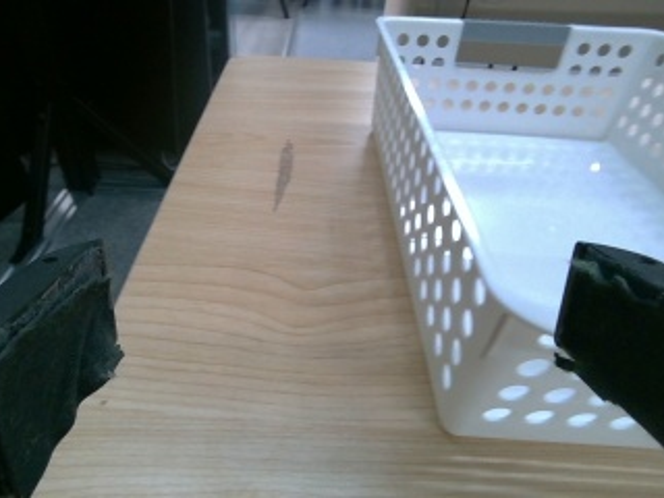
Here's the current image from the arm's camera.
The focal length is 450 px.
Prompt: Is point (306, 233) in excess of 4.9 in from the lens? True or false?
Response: True

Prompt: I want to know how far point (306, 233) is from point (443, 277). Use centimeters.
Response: 10.6 cm

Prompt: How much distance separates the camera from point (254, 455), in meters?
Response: 0.163 m

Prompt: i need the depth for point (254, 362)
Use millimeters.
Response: 193 mm

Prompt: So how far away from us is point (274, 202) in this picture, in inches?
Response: 11.2 in

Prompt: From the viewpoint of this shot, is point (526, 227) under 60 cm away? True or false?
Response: True

